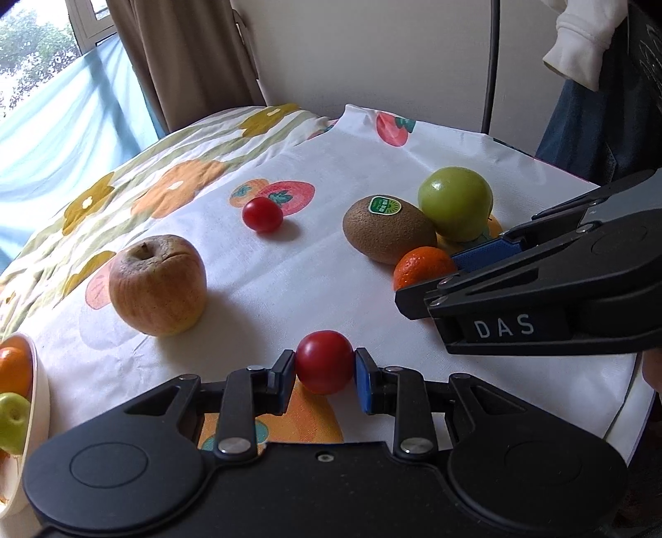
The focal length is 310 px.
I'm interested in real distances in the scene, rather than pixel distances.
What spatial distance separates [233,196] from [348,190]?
12.2 centimetres

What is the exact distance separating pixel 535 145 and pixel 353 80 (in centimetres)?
60.3

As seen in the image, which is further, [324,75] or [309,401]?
[324,75]

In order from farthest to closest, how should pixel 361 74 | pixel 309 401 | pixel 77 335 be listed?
pixel 361 74
pixel 77 335
pixel 309 401

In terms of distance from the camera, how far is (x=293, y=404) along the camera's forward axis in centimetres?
15.9

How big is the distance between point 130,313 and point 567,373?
0.267 metres

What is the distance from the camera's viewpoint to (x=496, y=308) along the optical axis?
7.6 centimetres

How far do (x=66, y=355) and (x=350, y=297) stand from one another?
264 mm

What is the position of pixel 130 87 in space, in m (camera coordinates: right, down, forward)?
(-0.916, -0.939, 1.003)

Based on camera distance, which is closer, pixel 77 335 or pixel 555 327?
pixel 555 327

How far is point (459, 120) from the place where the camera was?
2.204ft

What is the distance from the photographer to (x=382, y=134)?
0.324m

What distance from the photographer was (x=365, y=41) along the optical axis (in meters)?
0.686

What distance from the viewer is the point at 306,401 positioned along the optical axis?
160 mm

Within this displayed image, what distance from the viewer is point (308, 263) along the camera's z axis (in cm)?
22.4

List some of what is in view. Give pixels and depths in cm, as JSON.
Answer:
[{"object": "red cherry tomato", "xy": [325, 361], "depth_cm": 13.8}]

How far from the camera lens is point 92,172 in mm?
1096

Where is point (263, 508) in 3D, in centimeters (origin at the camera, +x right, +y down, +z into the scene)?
(-1.1, 4.0, 4.4)
